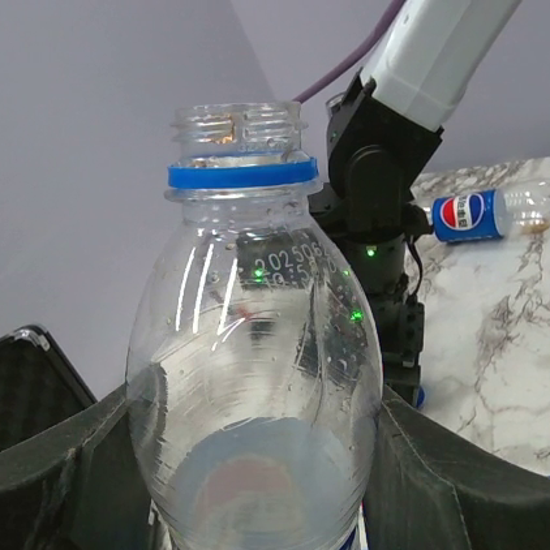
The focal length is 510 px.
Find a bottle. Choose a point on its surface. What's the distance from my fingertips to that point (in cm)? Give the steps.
Where the fingertips would meet: at (259, 383), depth ≈ 14.9 cm
Bottle: at (514, 209), depth ≈ 60.6 cm
Ahead = object depth - fingertip depth = 60.6 - 14.9 = 45.7 cm
Right of the fingertips ≈ 28.4 cm
Down from the fingertips ≈ -15.0 cm
Distance = sqrt(ahead^2 + right^2 + down^2) = sqrt(45.7^2 + 28.4^2 + (-15.0)^2) = 55.9 cm
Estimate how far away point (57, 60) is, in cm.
68.2
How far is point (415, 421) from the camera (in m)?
0.104
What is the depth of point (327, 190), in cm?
36.9
